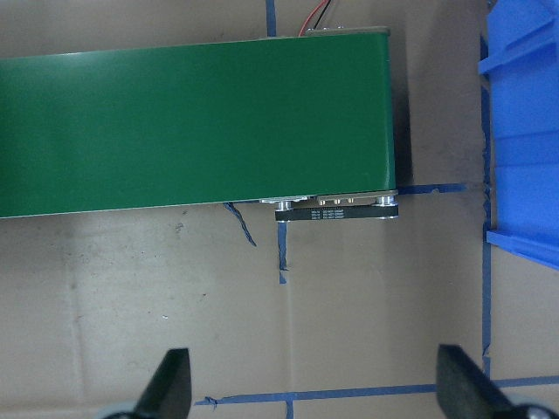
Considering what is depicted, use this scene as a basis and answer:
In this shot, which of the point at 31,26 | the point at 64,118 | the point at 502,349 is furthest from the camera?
the point at 502,349

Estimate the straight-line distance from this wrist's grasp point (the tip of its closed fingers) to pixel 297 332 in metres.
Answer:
0.331

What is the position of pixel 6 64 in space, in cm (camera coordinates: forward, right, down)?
(38.1, -26.0, -13.8)

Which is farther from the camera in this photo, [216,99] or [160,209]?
[160,209]

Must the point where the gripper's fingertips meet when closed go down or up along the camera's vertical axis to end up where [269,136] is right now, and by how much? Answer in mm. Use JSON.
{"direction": "up", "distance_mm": 128}

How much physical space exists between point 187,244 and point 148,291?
0.072m

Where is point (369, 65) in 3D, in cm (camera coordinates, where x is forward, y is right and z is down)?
(38.6, 8.3, -13.7)

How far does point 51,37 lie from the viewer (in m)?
0.445

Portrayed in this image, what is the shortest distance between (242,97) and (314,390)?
1.139ft

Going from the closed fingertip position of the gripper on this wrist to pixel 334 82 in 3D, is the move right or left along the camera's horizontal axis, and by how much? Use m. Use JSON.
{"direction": "right", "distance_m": 0.038}

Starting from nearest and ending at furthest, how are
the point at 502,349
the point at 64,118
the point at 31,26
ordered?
1. the point at 64,118
2. the point at 31,26
3. the point at 502,349

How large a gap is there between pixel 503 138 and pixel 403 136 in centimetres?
10.5

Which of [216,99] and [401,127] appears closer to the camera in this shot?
[216,99]

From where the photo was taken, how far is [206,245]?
18.47 inches

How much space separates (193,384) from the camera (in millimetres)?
483

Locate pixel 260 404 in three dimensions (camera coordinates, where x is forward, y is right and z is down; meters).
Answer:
(0.487, -0.025, 0.234)

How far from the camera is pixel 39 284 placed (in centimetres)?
47.0

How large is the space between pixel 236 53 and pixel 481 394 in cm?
34.8

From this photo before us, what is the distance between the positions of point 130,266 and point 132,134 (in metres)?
0.163

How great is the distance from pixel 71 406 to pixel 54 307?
0.402ft

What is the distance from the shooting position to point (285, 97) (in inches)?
15.26

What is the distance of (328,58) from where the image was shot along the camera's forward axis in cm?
38.4

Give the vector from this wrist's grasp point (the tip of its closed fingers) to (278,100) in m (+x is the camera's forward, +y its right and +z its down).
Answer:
(0.228, -0.015, -0.162)

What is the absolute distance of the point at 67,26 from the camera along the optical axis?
17.49 inches

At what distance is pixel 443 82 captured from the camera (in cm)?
45.5

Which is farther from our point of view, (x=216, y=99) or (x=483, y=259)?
(x=483, y=259)

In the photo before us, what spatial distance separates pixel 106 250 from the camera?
46.8cm
